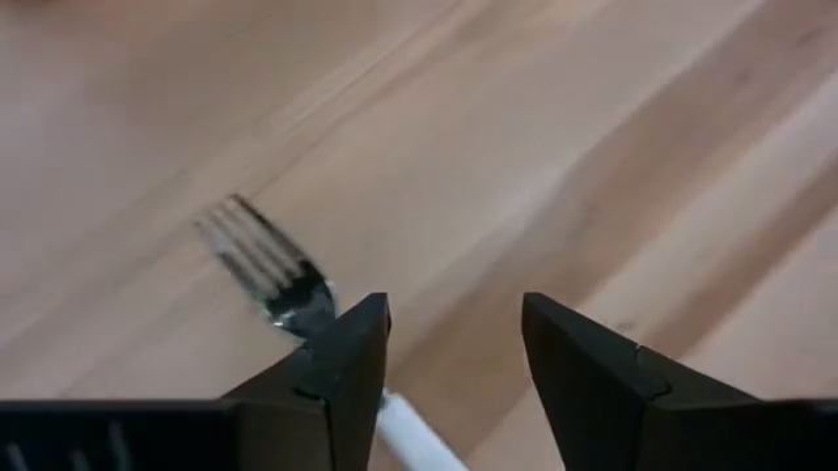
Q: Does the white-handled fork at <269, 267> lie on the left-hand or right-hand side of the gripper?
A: left
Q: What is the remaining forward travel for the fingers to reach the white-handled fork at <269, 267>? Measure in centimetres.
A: around 4.2 centimetres
